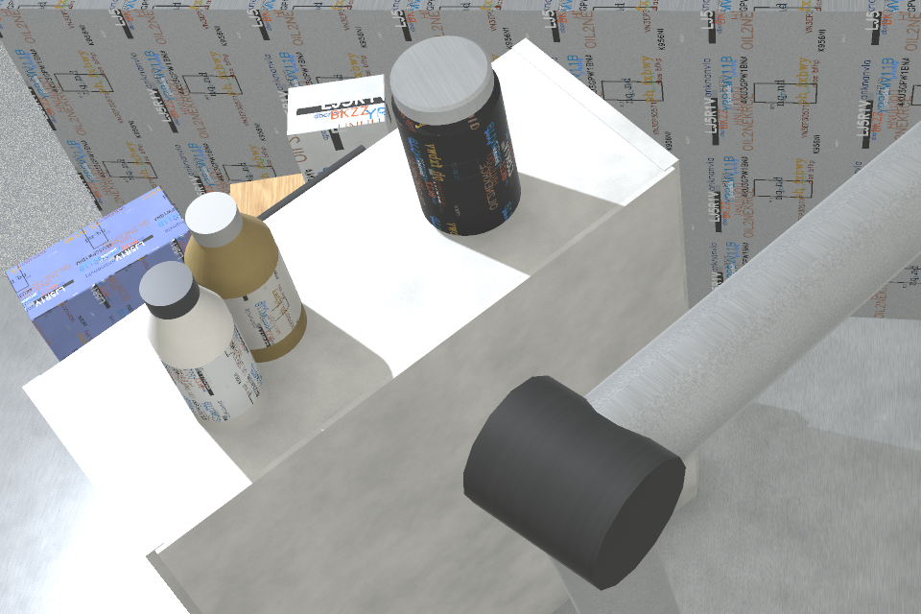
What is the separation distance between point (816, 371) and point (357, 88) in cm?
50.3

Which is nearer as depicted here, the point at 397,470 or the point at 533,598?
the point at 397,470

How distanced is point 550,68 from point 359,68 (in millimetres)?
681

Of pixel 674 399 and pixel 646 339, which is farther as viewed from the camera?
pixel 646 339

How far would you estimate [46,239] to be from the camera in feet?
9.078

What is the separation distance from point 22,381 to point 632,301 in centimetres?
74.6

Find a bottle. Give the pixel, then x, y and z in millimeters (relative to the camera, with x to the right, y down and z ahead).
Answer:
(245, 274), at (-123, -18, 864)

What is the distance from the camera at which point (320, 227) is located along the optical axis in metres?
0.984

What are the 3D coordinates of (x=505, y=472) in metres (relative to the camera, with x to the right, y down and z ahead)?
(0.018, 0.065, 0.595)

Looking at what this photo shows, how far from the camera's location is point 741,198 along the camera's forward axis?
1.760 metres

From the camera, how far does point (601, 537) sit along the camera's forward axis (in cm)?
57.3

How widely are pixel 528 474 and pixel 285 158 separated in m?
1.298

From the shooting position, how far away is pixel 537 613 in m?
1.272

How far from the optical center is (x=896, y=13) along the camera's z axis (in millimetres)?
1482

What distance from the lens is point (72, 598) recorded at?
137.5 cm

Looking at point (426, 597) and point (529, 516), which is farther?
point (426, 597)

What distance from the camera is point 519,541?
1162 mm

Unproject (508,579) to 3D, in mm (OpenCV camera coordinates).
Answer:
(38, 216, 1194)
